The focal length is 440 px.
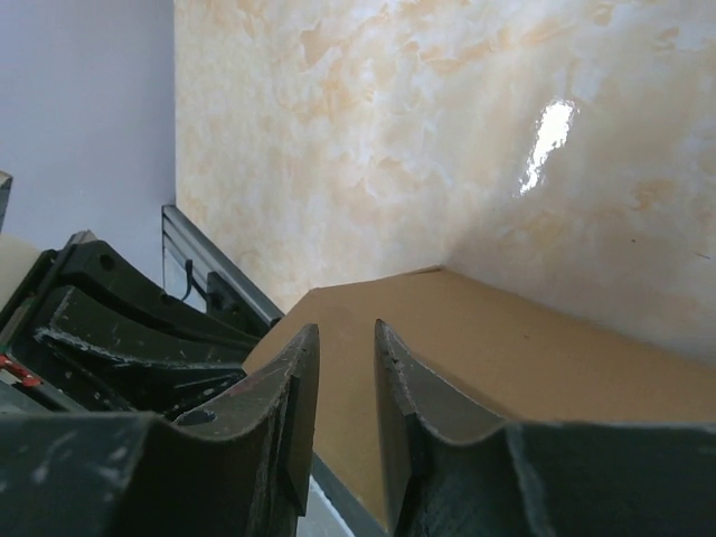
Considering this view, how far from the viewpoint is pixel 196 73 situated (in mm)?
517

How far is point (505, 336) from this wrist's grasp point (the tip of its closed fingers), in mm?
79

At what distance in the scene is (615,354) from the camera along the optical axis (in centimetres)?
17.9

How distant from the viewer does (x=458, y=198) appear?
252 mm

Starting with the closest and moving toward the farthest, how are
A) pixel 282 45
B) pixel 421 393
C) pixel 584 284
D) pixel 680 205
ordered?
pixel 421 393 < pixel 680 205 < pixel 584 284 < pixel 282 45

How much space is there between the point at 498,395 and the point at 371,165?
196 mm

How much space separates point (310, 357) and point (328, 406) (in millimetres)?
41

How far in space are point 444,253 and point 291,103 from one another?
201 millimetres

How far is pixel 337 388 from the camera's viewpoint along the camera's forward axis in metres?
0.158

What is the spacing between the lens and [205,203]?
0.560 metres

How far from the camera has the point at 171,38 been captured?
23.32 inches

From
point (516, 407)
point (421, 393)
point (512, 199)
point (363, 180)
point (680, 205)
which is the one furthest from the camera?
point (363, 180)

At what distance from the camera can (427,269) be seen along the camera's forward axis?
272mm

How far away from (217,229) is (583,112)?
44.3 cm

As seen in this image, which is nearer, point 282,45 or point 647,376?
point 647,376

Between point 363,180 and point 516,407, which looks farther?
point 363,180

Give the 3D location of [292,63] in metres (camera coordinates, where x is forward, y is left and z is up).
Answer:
(0.360, 0.054, 0.172)

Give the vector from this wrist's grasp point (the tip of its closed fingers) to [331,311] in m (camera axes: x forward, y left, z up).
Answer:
(0.053, 0.008, 0.002)

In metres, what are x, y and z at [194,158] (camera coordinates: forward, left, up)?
(0.567, 0.213, 0.148)

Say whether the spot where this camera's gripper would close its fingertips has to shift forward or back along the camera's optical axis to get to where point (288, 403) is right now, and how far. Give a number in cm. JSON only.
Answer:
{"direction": "back", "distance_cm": 6.4}

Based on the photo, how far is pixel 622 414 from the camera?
0.146 m

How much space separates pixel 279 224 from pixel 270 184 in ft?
0.130

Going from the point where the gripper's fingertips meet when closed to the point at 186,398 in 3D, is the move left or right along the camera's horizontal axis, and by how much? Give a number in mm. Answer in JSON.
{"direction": "left", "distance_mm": 78}

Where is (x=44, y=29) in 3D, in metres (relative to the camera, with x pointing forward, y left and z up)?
(0.515, 0.372, 0.288)

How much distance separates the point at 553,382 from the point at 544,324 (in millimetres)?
46

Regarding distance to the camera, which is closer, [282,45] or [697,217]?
[697,217]

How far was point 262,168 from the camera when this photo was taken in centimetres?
42.6
